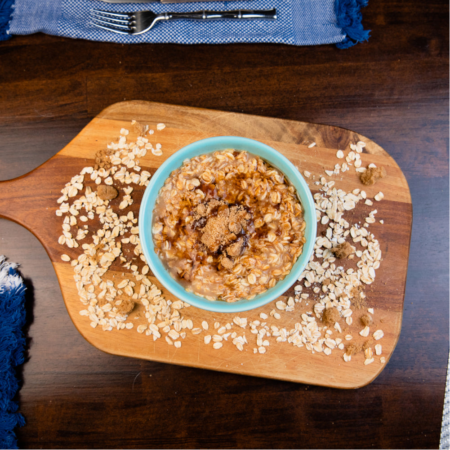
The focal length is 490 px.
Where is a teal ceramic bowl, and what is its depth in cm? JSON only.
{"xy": [207, 149], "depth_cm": 44.5}
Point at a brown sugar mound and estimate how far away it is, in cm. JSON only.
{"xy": [222, 227], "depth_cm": 42.9}
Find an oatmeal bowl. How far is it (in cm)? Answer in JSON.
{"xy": [228, 223], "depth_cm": 43.1}
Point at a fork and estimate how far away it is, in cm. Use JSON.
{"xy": [152, 19], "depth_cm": 52.5}
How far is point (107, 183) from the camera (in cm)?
49.8
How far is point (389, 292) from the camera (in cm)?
50.2
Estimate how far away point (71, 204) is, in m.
0.501
